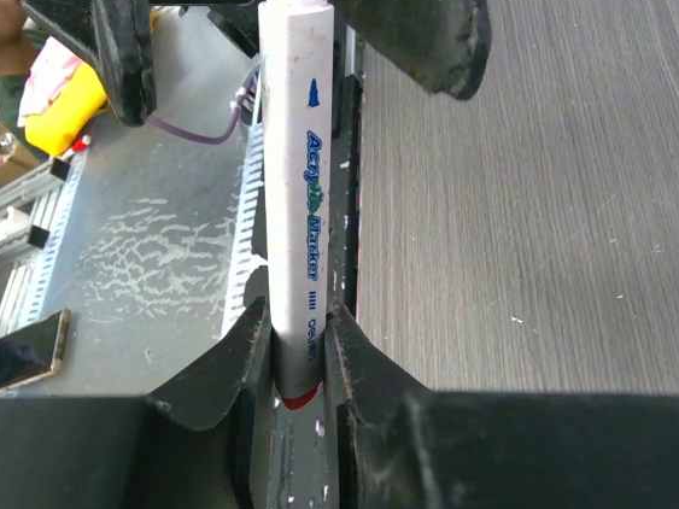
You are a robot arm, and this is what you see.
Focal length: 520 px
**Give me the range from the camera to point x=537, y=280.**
33.0 centimetres

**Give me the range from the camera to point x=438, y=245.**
37.7 centimetres

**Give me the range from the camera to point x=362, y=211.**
42.8 centimetres

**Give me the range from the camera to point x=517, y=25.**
41.5 centimetres

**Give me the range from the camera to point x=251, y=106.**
56.8 centimetres

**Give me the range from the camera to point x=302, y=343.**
11.8 centimetres

